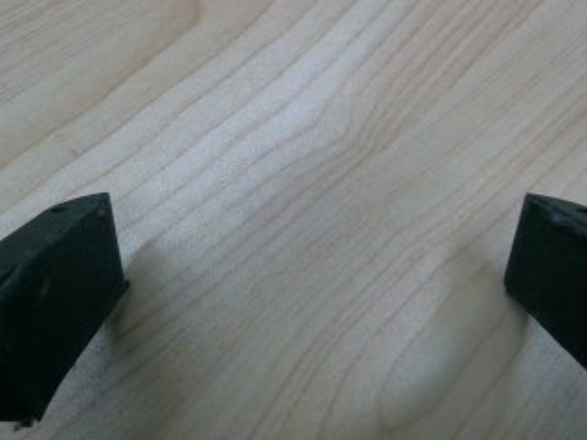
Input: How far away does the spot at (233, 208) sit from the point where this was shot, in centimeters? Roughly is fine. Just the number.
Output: 10
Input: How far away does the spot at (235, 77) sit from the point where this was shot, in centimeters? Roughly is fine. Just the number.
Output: 12
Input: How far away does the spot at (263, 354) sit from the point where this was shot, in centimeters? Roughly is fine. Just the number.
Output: 9
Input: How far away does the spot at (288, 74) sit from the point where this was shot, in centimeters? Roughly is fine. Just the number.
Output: 12
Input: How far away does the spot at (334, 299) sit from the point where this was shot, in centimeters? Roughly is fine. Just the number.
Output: 9
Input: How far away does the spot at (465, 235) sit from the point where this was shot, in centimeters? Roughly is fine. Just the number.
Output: 10
